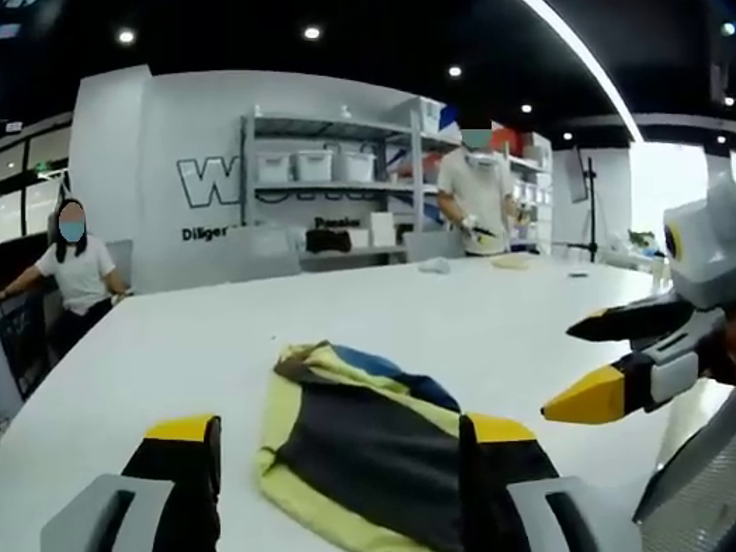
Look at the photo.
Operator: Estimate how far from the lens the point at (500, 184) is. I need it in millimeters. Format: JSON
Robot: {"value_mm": 1624}
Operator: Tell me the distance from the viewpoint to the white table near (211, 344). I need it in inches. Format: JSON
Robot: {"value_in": 19.5}
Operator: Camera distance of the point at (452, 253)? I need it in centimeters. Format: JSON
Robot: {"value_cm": 163.1}
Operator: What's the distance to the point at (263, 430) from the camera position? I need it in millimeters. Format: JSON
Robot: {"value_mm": 267}
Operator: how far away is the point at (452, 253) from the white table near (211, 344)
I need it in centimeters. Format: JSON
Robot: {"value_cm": 139.6}
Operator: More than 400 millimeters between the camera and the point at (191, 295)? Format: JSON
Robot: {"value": true}
